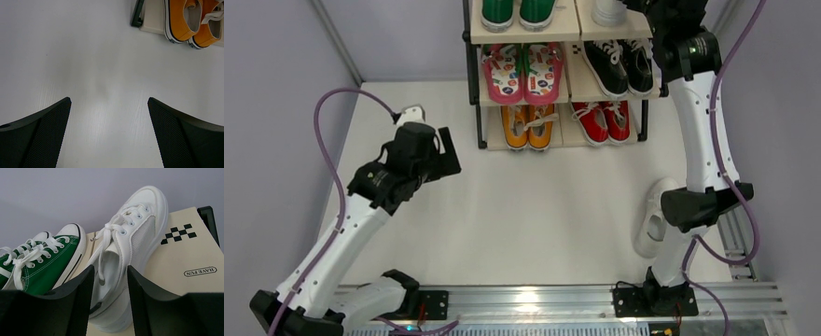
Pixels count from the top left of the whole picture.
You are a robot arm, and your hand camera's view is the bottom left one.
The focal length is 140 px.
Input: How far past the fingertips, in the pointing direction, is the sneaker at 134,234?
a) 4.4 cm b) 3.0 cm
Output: a)
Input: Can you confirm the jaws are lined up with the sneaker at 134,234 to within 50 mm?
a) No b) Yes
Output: b)
